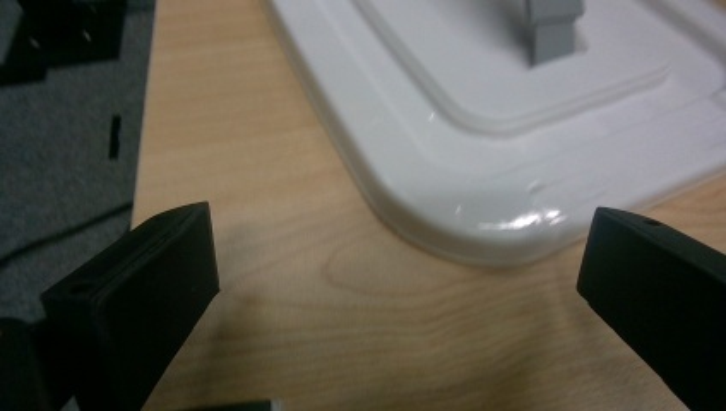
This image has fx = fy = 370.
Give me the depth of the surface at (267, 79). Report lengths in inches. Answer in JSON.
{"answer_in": 5.8}
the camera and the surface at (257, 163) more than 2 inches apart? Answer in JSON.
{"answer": true}
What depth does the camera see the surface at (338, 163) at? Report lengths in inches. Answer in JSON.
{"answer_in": 5.0}
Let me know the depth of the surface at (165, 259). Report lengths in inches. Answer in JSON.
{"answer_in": 2.7}
